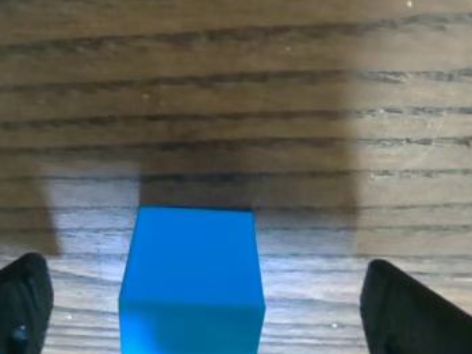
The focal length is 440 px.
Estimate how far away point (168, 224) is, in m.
0.094
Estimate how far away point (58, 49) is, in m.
0.083
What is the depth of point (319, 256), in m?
0.107
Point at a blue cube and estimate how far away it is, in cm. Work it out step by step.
Position in the image: (194, 288)
Edge pixels: (119, 294), (263, 294)
Apparent span = 263 − 119 = 144 px
Physical span ≈ 2.6 cm
Depth = focal length × physical span / apparent span = 440 × 2.6 / 144 = 7.9 cm
